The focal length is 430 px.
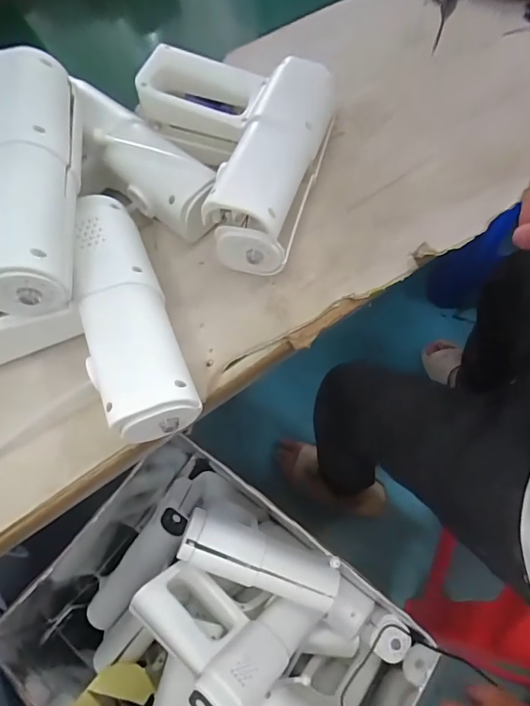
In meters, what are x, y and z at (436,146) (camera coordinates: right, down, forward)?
(0.181, -0.216, 0.461)

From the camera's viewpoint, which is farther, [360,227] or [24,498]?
[360,227]

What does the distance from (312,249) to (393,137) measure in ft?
0.625

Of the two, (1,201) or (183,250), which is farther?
(183,250)

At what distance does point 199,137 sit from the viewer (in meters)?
0.423

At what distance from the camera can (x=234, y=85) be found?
17.02 inches

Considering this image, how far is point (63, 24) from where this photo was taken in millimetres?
816

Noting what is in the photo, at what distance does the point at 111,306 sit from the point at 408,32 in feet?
1.682

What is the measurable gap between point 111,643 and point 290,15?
170.3 cm

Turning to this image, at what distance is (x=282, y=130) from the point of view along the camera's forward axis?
37.6cm

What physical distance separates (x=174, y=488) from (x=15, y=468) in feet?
1.628

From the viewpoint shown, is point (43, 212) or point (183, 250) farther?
point (183, 250)

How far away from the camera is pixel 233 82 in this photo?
43.0 centimetres

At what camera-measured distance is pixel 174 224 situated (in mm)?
413

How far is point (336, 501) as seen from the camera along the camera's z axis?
956mm

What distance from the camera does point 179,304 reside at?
39.2 centimetres

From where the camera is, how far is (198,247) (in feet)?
1.357

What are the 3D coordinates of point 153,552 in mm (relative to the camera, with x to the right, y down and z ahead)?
(-174, 313, 665)

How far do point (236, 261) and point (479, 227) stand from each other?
23.4cm

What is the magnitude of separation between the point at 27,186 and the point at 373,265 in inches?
11.18

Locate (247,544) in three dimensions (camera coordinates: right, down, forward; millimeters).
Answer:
(-22, 246, 540)

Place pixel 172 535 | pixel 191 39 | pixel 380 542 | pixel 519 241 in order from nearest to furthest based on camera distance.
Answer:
pixel 519 241 → pixel 172 535 → pixel 380 542 → pixel 191 39

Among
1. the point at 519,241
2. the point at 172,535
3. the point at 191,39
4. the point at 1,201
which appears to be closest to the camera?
the point at 1,201
